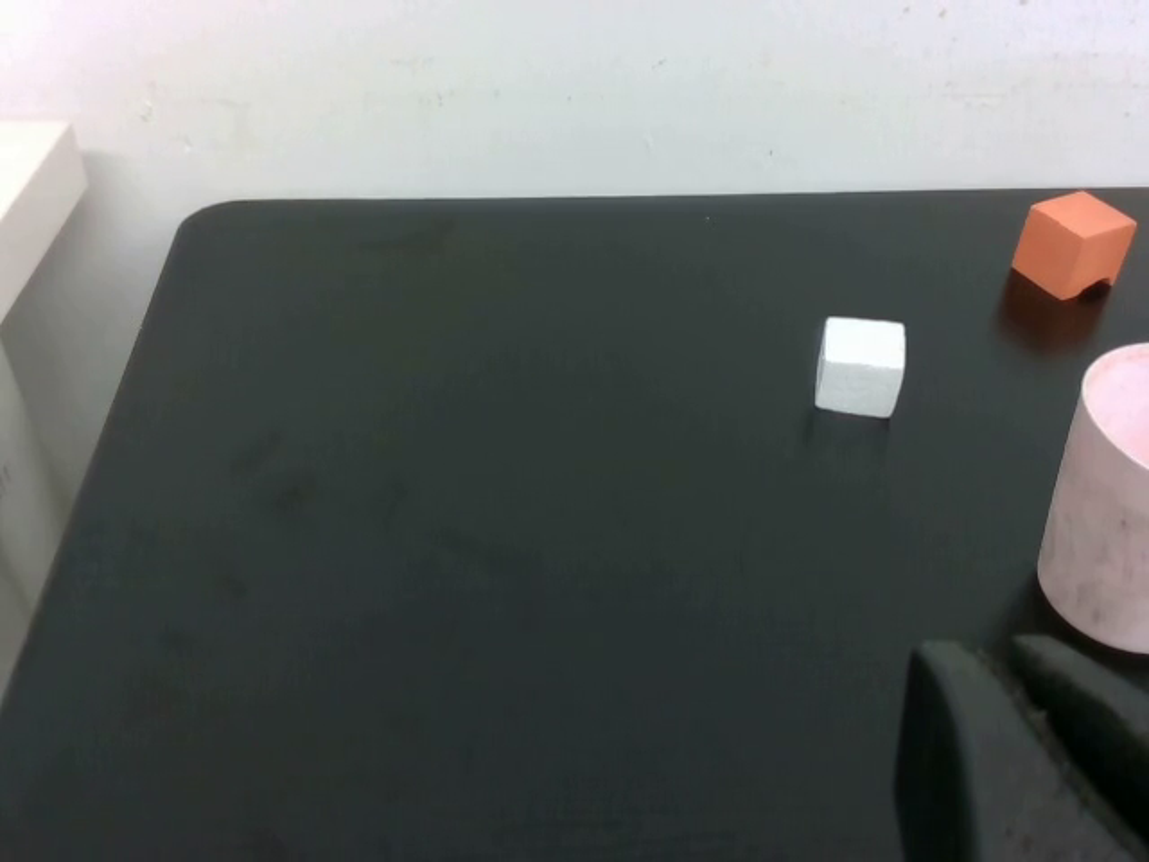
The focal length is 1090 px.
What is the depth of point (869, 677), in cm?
37.7
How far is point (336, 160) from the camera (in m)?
0.623
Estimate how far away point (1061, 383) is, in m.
0.512
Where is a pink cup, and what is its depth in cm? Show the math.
Location: (1099, 501)
Opposite edges: (1093, 363), (1093, 638)
Span in pixels = 638 - 363 = 275 px
True span ≈ 9.8 cm
Depth = focal length * true span / span in pixels = 1090 * 9.8 / 275 = 38.8 cm
